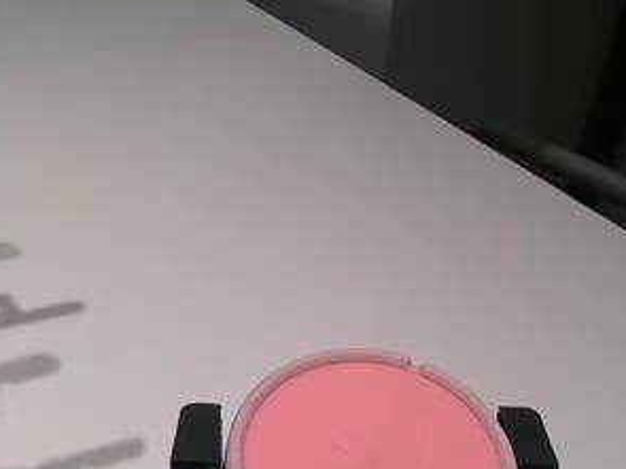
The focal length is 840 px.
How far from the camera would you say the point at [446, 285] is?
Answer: The point at [446, 285] sits about 38.7 cm away.
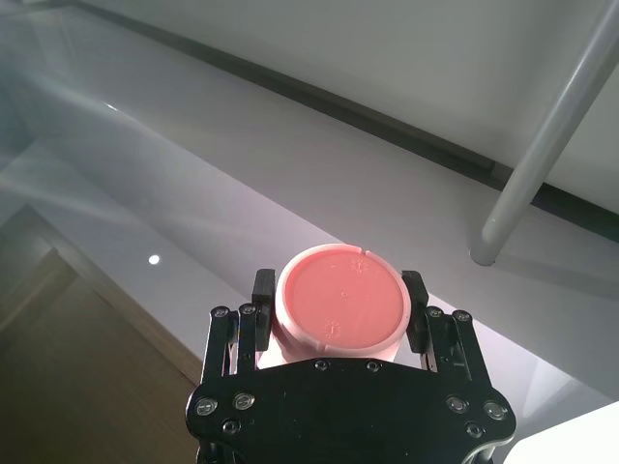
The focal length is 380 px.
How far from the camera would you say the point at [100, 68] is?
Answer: The point at [100, 68] sits about 122.4 cm away.
